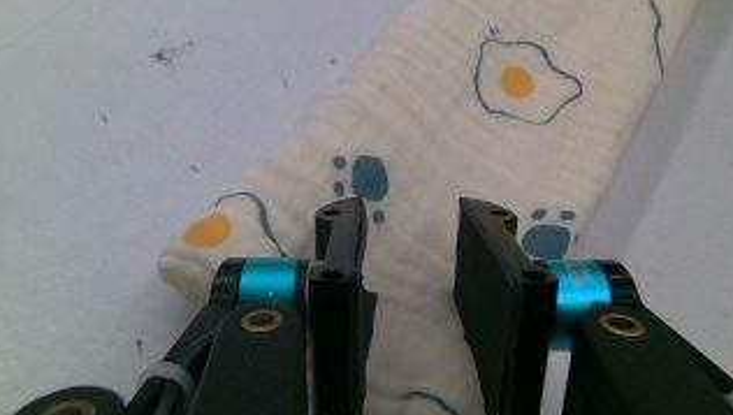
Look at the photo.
Estimate how far from the lens the cloth at (474, 114) is. Use cm. Just the number.
=> 13.7
What's the distance to the surface at (488, 395) from the camera position? Use cm. Just the number.
=> 8.1
Depth reading at the surface at (692, 135)? Use cm. Just the number.
=> 15.4
Distance between the surface at (263, 300) and the cloth at (474, 114) please
Use cm. Just the number.
=> 8.4
Based on this photo, what's the distance between the surface at (692, 135) and the surface at (534, 358)? Use cm. Just the number.
=> 11.7
Measure how far the surface at (383, 12) and the surface at (472, 130) are from each other. Use cm. Just the number.
=> 6.3
Tell me how far into the scene the surface at (383, 12) sits, measured from the camera. Use cm. Just the number.
=> 17.1
